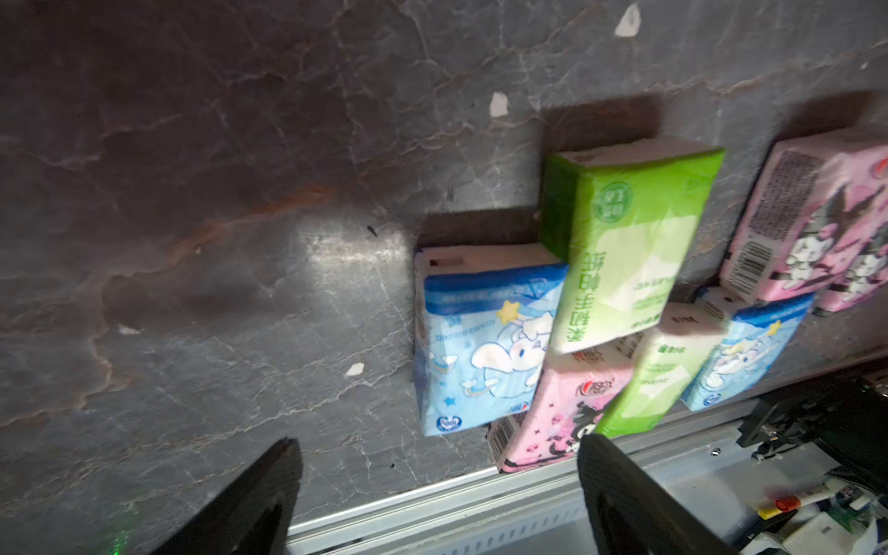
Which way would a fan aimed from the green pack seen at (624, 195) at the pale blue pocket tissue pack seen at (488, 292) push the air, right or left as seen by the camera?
Left
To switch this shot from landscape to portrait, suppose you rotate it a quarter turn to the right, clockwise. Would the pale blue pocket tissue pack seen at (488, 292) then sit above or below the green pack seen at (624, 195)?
Above
